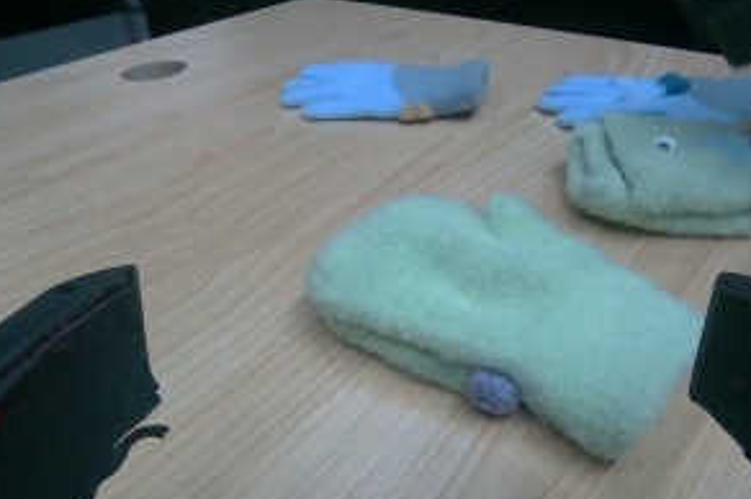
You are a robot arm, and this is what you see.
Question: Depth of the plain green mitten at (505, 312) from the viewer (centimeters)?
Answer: 16.5 cm

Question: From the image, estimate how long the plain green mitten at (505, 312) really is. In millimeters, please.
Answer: 107 mm

